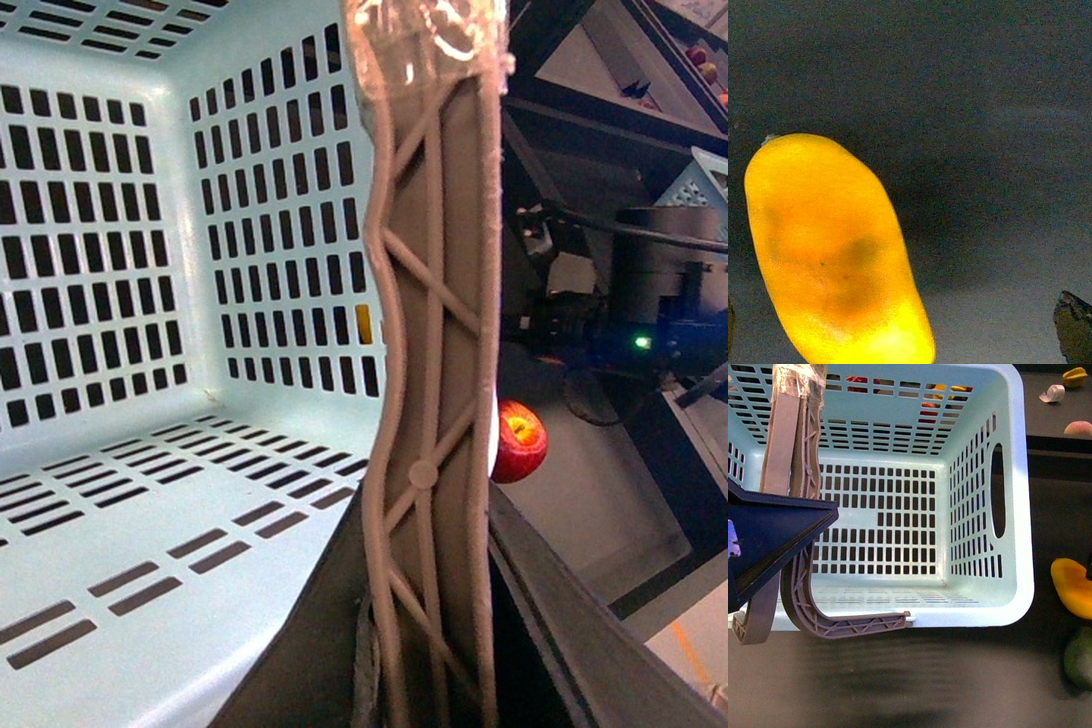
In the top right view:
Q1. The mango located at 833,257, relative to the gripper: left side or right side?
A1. Hmm, left.

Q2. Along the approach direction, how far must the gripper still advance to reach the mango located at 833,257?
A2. The mango located at 833,257: 45 mm.

